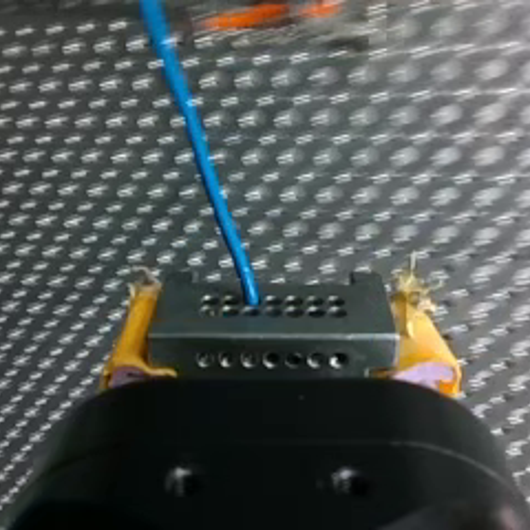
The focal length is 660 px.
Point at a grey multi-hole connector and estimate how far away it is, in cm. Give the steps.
Pixel: (319, 332)
Edges: (153, 324), (394, 324)
Span in the image = 394 - 153 = 241 px
Real span ≈ 4.4 cm
Depth = focal length * real span / span in the image = 660 * 4.4 / 241 = 12.0 cm
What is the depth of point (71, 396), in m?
0.456
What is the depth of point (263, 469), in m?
0.074
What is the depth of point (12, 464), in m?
0.496
